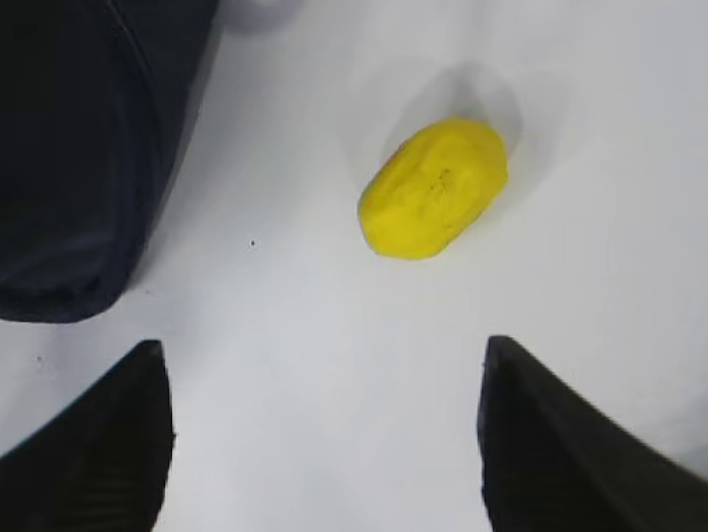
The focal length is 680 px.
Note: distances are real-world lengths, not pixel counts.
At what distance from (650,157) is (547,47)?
0.200 feet

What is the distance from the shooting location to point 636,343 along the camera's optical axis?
11.47 inches

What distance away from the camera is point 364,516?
352 mm

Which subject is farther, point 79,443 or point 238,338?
point 238,338

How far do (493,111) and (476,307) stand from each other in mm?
88

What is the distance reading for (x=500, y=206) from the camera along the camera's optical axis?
303 millimetres

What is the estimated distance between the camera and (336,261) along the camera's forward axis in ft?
1.103

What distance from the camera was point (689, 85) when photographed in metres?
0.269

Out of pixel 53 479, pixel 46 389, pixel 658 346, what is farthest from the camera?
pixel 46 389

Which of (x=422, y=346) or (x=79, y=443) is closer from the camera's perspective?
(x=79, y=443)

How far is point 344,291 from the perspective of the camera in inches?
13.26

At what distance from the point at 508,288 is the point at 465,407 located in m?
0.061

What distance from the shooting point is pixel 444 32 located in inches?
11.80

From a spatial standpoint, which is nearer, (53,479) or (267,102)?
(53,479)

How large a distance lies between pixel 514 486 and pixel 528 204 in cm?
21.1

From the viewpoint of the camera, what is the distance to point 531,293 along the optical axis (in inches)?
11.97

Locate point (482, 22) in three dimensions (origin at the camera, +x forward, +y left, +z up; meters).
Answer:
(0.294, -0.055, 0.105)

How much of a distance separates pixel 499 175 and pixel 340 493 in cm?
18.7

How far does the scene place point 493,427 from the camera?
0.361ft

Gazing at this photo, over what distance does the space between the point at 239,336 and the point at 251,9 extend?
0.168m

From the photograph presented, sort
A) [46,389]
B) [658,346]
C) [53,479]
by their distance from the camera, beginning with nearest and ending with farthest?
[53,479] < [658,346] < [46,389]

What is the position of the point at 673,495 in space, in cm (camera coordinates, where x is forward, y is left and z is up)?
(7.6, -3.4, -2.4)

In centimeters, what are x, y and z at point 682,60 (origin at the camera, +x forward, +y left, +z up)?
(26.8, -12.7, 8.0)
